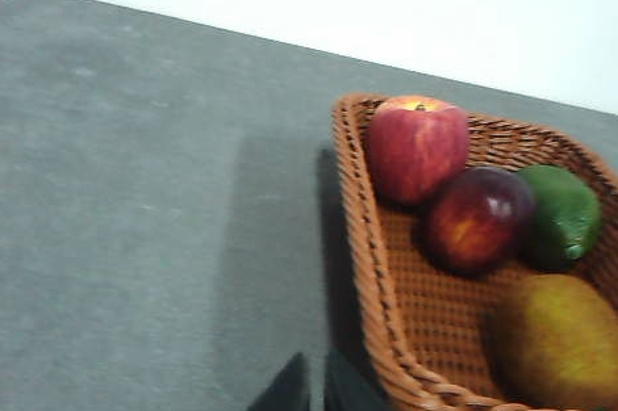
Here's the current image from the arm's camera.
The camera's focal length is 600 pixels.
If things can only be pushed rightward in the camera's view, which of the red apple or the brownish-orange fruit should be pushed to widen the gap between them? the brownish-orange fruit
If the camera turned away from the brownish-orange fruit by mistake, from which edge of the view would the brownish-orange fruit leave, left or right? right
If the green fruit seen at (562, 213) were turned to face the red apple, would it be facing to the right or left in the photo? left
If the image were displayed upside down on a monitor, which of the red apple or the brownish-orange fruit would a viewer see further up the screen? the brownish-orange fruit
